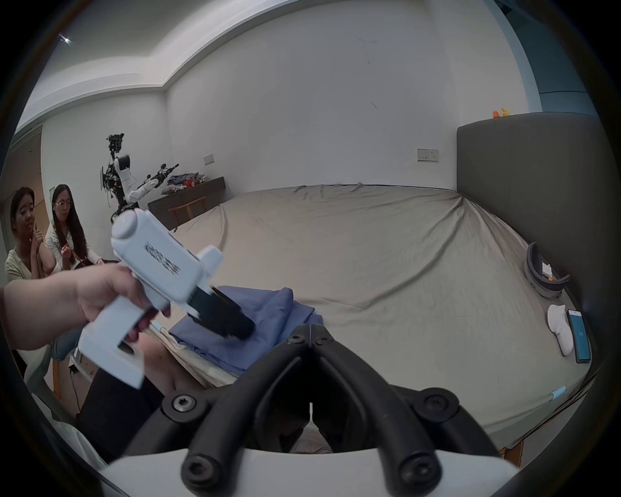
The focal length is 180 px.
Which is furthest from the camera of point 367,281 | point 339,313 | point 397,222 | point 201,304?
point 397,222

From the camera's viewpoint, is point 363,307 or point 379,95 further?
point 379,95

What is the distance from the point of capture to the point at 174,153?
188.5 cm

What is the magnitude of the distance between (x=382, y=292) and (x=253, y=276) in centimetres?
32.3

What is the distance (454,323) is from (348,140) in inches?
55.79

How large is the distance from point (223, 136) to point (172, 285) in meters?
2.020

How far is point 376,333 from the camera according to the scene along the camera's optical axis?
0.276m

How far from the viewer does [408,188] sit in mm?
1179

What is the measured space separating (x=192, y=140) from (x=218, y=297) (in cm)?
243.7

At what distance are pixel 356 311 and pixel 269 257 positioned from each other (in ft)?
1.057

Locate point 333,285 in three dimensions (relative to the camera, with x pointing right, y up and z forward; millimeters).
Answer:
(51, -81, 402)

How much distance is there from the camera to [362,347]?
0.847 feet

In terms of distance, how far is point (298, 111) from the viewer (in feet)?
4.119

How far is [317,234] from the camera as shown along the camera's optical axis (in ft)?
2.158

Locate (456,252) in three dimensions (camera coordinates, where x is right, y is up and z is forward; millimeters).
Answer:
(425, -10, 428)

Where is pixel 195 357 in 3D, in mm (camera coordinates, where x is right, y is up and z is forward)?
(-202, -189, 244)

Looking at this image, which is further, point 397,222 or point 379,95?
point 379,95

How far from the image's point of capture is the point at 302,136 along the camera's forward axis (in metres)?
1.362

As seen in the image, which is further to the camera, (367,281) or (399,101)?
(399,101)

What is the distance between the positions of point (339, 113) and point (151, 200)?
235.4 cm

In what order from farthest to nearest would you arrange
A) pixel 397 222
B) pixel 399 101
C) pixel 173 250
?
pixel 399 101, pixel 397 222, pixel 173 250

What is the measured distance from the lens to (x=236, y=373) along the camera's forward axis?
21.7cm

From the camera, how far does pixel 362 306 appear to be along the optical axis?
1.091 ft
